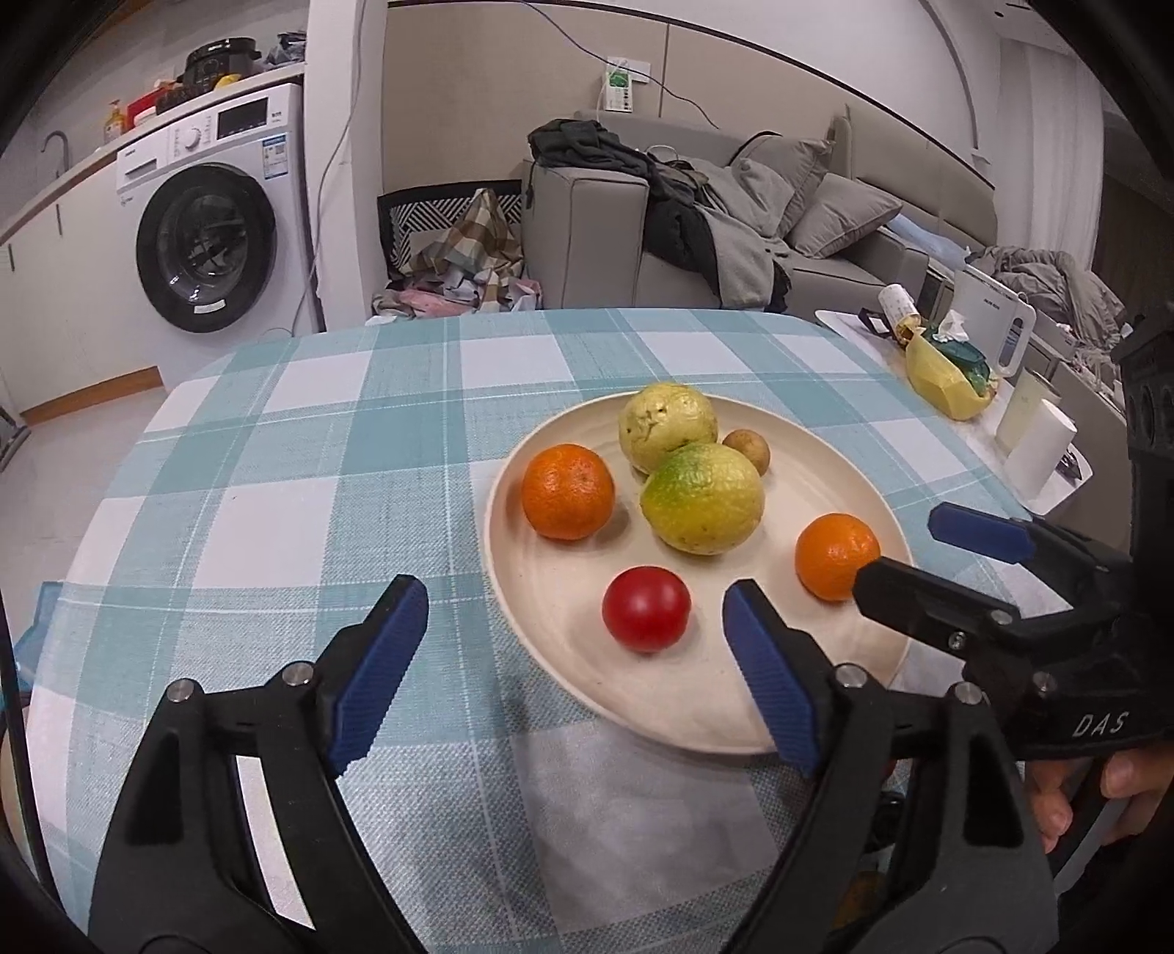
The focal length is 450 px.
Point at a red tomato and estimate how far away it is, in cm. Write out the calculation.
Pixel: (646, 609)
Edge pixels: (602, 601), (689, 618)
Size in the image = sqrt((689 - 602)^2 + (618 - 601)^2) = 89 px
Real size ≈ 3.5 cm
Depth = focal length * real size / size in the image = 450 * 3.5 / 89 = 17.7 cm
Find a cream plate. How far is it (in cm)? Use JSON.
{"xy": [507, 557], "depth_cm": 19.7}
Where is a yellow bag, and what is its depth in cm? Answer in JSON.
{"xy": [942, 374], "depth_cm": 55.8}
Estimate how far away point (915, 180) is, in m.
1.620
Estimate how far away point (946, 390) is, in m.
0.550
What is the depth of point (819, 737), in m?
0.059
